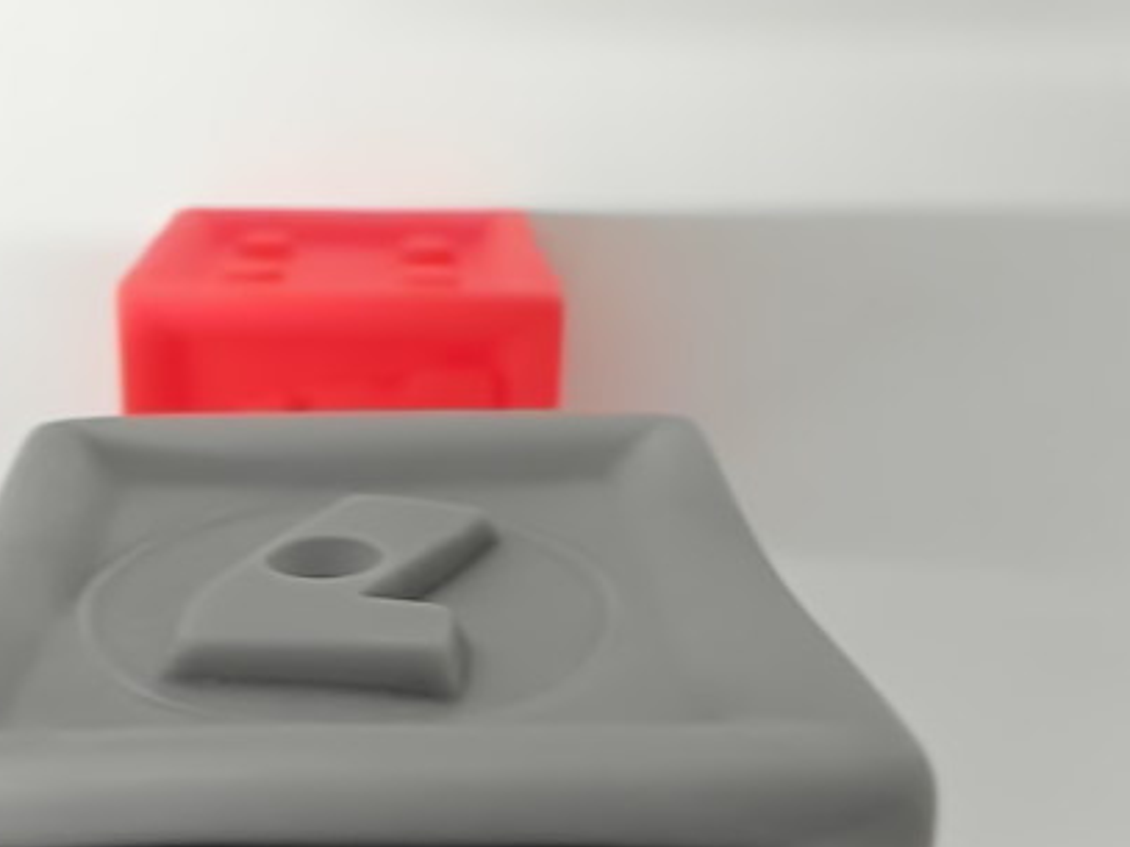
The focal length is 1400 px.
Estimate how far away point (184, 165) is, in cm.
21.7
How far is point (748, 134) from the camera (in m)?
0.216
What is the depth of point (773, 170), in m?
0.218
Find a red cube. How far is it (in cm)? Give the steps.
Position in the image: (251, 309)
Edges: (120, 312), (562, 312)
Size in pixels = 562 - 120 = 442 px
Physical size ≈ 5.4 cm
Depth = focal length * physical size / size in pixels = 1400 * 5.4 / 442 = 17.1 cm
